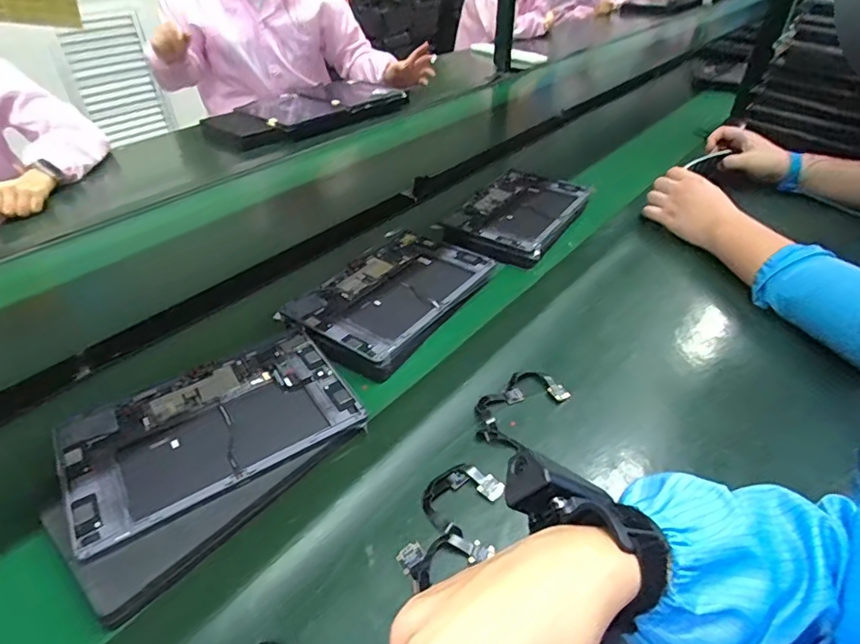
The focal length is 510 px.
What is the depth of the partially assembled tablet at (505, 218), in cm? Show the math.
Edges: (439, 225), (589, 189)
Actual size ≈ 26.3 cm
Size in pixels = √((589 − 439)² + (225 − 189)²) = 154 px
Distance from the camera = focal length × actual size ÷ size in pixels = 510 × 26.3 ÷ 154 = 87.1 cm
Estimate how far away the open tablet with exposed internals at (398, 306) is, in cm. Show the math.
Edges: (273, 317), (495, 263)
Actual size ≈ 30.8 cm
Size in pixels = √((495 − 273)² + (317 − 263)²) = 228 px
Distance from the camera = focal length × actual size ÷ size in pixels = 510 × 30.8 ÷ 228 = 68.9 cm
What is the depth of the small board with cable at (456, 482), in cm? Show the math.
Edges: (426, 517), (492, 474)
Actual size ≈ 7.1 cm
Size in pixels = √((492 − 426)² + (517 − 474)²) = 79 px
Distance from the camera = focal length × actual size ÷ size in pixels = 510 × 7.1 ÷ 79 = 45.8 cm
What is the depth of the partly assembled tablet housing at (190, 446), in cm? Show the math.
Edges: (61, 499), (334, 368)
Actual size ≈ 29.9 cm
Size in pixels = √((334 − 61)² + (499 − 368)²) = 303 px
Distance from the camera = focal length × actual size ÷ size in pixels = 510 × 29.9 ÷ 303 = 50.3 cm
